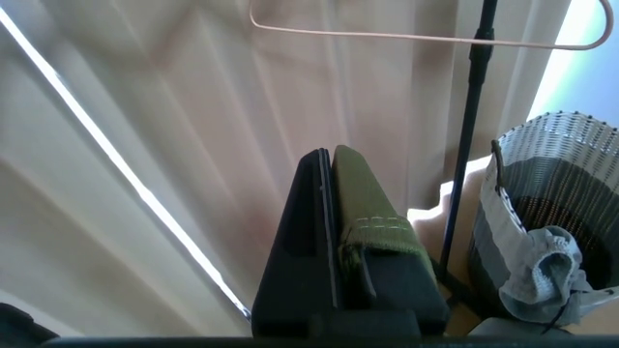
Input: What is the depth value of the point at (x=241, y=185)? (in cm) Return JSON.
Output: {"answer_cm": 64.3}
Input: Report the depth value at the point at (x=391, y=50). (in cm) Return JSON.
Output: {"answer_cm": 67.3}
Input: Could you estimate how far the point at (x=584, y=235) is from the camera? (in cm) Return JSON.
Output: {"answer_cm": 90.3}
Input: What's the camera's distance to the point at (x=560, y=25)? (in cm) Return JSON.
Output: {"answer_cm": 107.0}
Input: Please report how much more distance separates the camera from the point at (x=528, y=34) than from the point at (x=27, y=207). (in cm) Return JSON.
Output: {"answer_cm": 53.2}
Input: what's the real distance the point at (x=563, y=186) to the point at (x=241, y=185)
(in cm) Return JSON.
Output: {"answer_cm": 95.2}
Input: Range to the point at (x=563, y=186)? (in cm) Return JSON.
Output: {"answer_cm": 93.8}
